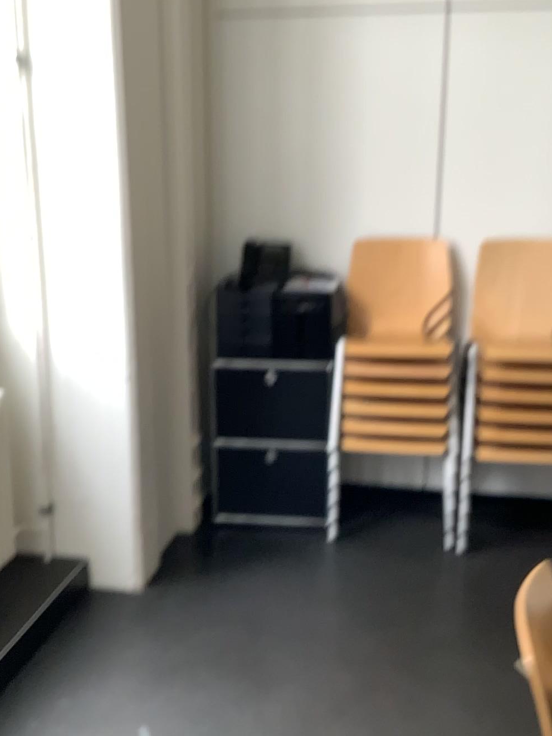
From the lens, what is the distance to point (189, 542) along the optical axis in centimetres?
368

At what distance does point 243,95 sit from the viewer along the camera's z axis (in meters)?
3.92

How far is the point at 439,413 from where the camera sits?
356cm

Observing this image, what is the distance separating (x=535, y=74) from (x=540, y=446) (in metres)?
1.50

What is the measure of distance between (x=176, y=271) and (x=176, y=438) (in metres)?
0.66

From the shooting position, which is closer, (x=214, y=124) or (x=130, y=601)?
(x=130, y=601)

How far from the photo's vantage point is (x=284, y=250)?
4.04m

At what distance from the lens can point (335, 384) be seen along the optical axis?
367cm

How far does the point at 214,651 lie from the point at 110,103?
5.92ft

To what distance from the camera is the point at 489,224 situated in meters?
3.86

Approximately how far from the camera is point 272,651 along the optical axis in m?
2.88

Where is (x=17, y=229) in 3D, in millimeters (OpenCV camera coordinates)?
(-895, -481, 3104)

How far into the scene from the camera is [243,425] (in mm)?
3861

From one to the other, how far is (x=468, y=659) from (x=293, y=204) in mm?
2077

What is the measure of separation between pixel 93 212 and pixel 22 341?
1.80ft

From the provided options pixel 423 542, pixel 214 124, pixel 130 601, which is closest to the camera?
pixel 130 601

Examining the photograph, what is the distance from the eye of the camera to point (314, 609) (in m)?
3.14

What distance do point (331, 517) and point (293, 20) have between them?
6.87 ft

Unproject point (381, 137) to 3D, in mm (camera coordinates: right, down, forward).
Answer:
(447, -981, 3846)

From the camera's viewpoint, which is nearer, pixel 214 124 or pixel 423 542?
pixel 423 542

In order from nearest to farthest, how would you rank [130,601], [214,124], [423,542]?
[130,601]
[423,542]
[214,124]

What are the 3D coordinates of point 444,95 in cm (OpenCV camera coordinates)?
(70, -113, 376)
